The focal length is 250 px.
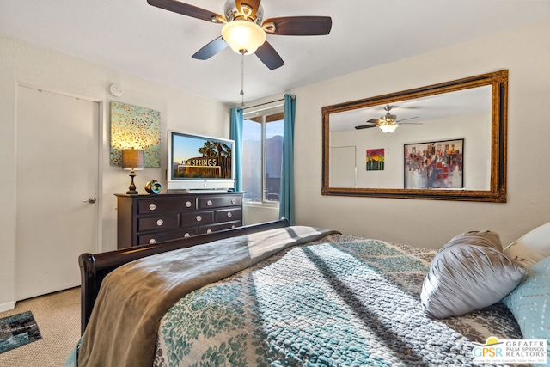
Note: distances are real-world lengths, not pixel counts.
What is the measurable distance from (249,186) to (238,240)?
2.67 meters

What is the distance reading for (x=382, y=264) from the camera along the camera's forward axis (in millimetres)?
1427

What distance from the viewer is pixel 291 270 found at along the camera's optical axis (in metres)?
1.29

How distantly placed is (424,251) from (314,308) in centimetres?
119

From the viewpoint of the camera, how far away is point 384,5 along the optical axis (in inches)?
76.3

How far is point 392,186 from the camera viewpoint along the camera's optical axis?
2873 millimetres

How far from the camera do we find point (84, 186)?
9.89ft

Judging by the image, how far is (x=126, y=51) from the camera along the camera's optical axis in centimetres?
264

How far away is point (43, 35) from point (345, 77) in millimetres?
3174

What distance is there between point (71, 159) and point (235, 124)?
2.27 m

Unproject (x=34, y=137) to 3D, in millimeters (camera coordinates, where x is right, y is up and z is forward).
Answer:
(-2520, 487, 2672)

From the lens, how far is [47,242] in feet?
9.06

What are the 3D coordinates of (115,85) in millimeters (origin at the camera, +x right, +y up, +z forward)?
(-1938, 1191, 3096)

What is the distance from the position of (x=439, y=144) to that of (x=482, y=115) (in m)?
0.42

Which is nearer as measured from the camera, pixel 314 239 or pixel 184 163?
pixel 314 239

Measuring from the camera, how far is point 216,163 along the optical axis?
383 cm

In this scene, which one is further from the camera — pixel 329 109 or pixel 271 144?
pixel 271 144

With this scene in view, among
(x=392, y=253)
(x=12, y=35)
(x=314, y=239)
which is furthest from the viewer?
(x=12, y=35)

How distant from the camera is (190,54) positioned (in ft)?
8.96

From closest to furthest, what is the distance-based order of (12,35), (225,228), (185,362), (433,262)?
(185,362) → (433,262) → (12,35) → (225,228)

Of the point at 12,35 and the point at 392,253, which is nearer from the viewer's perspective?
the point at 392,253

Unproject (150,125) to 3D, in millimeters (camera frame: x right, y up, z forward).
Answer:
(-1678, 790, 3441)

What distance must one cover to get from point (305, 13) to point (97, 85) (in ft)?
8.24
